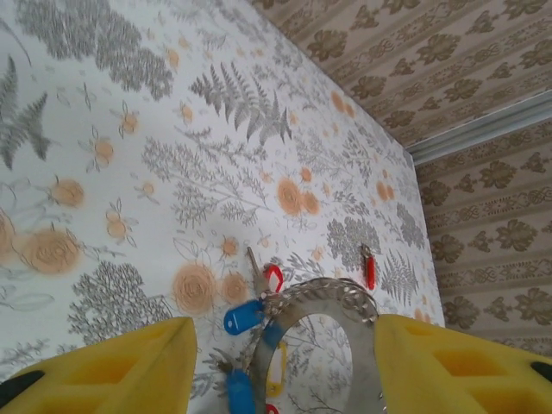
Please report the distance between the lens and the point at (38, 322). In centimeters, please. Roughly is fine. 19
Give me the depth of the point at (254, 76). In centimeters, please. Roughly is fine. 42
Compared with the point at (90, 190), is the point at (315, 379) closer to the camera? no
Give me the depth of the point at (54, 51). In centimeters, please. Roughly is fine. 24
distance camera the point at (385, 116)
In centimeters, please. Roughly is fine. 76
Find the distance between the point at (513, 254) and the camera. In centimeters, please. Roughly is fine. 68
